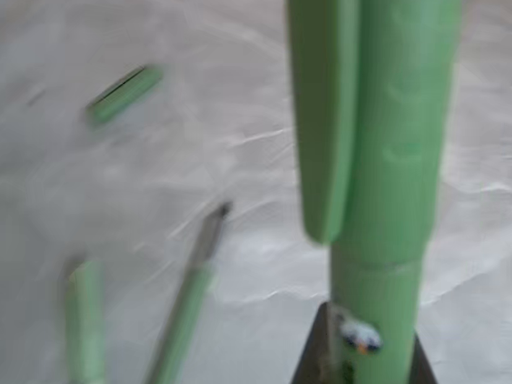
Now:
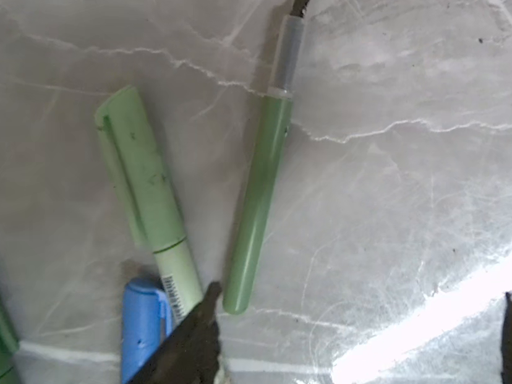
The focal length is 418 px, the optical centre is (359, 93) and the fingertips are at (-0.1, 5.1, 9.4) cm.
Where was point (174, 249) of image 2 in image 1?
out of view
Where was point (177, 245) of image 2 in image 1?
[100, 381]
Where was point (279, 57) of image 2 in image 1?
[205, 243]
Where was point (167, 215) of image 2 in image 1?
[101, 355]
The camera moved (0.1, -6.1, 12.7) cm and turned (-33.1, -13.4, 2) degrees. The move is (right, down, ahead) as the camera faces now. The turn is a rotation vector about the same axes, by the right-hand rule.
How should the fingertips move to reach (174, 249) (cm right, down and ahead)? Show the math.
Same point in image 1: out of view, so can't triangulate
Depth ~ 15.6 cm
Right of the camera ~ -6.9 cm
Down from the camera ~ 5.5 cm
Offset = (right, down, depth) - fingertips = (-6.9, 5.5, 15.6) - (-0.1, 5.1, 9.4) = (-6.8, 0.4, 6.2) cm
Would the fingertips close on that exact spot? no
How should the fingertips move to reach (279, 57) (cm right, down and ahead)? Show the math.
Same point in image 1: (205, 243)
Lens distortion: small, but non-square pixels can throw off triangulation
Depth ~ 16.7 cm
Right of the camera = (x - centre x) * depth / focal length = (279 - 359) * 16.7 / 418 = -3.2 cm
Down from the camera = (y - centre y) * depth / focal length = (57 - 93) * 16.7 / 418 = -1.4 cm
Offset = (right, down, depth) - fingertips = (-3.2, -1.4, 16.7) - (-0.1, 5.1, 9.4) = (-3.1, -6.5, 7.3) cm
Would the fingertips close on that exact spot? no
